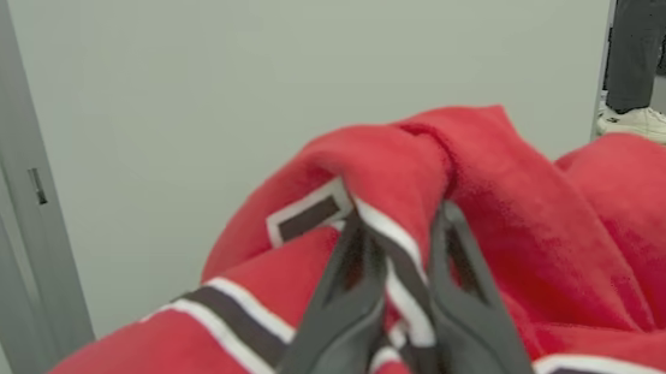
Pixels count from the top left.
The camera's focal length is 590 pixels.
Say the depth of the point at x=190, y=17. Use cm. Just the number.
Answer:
57.0
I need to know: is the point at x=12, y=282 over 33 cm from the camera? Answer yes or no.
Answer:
yes
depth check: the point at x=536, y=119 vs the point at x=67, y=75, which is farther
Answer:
point at x=536, y=119
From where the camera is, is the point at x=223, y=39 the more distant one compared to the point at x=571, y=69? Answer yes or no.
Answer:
no
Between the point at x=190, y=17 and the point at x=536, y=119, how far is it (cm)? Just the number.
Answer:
65.8
